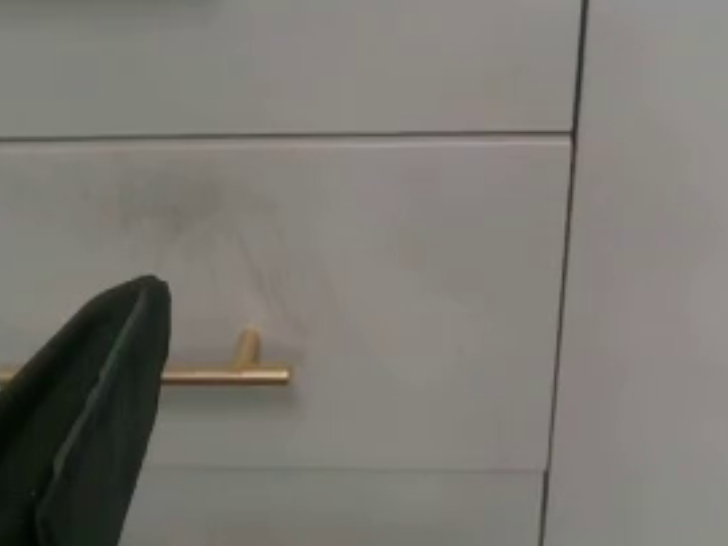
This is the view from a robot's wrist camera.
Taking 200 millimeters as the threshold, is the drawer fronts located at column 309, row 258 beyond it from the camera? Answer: yep
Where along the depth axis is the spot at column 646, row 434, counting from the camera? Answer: about 47.5 centimeters
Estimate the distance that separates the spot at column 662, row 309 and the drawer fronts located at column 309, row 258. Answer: about 17.0 centimeters
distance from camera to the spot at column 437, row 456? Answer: about 50.2 centimeters
